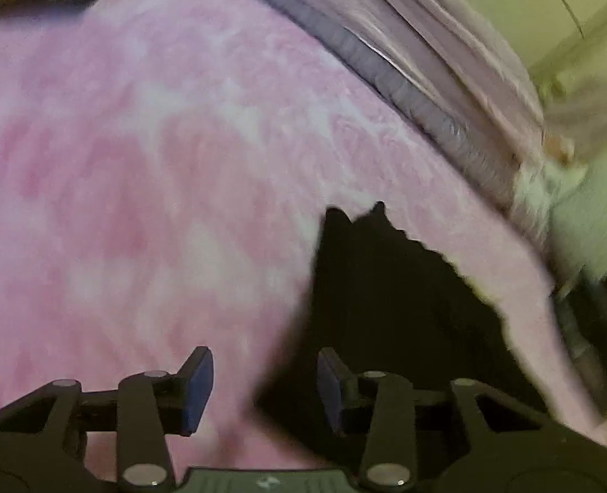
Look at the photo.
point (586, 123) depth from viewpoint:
163.4 cm
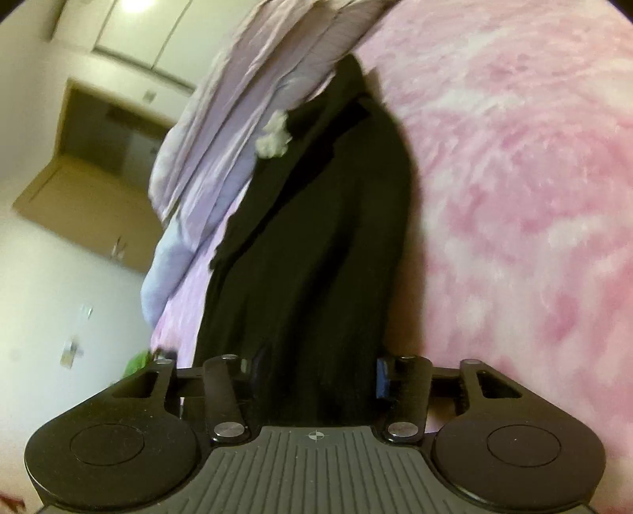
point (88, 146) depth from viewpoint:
227.0 cm
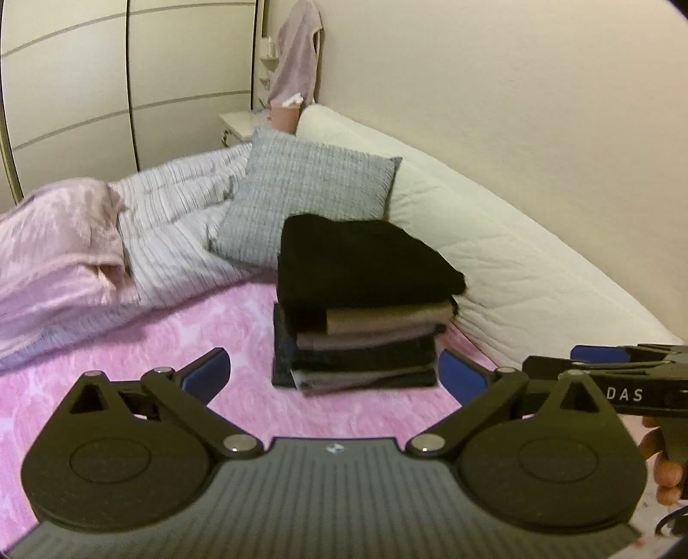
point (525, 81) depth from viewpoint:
57.7 cm
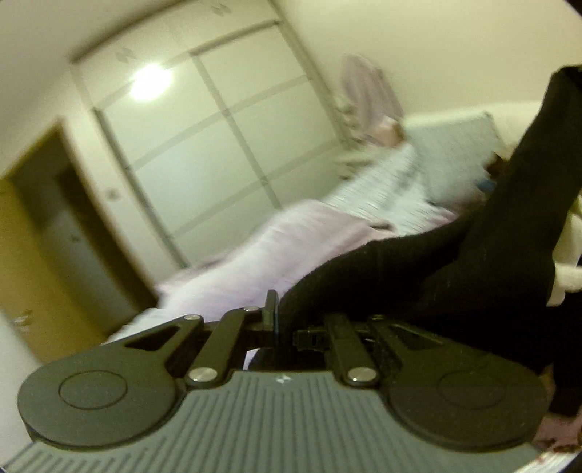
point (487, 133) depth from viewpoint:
66.9 cm
